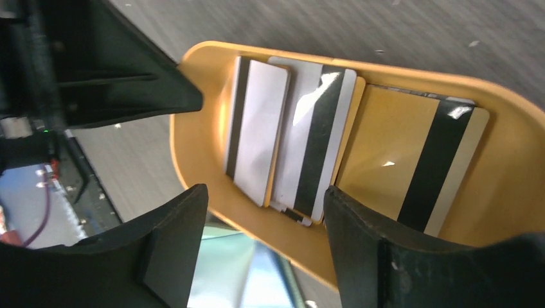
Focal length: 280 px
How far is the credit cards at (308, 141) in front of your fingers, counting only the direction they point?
2.3 centimeters
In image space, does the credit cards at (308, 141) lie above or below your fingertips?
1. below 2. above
2
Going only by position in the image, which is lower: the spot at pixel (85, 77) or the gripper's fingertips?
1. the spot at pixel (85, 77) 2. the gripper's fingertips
2
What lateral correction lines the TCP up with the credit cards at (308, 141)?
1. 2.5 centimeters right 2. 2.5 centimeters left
1
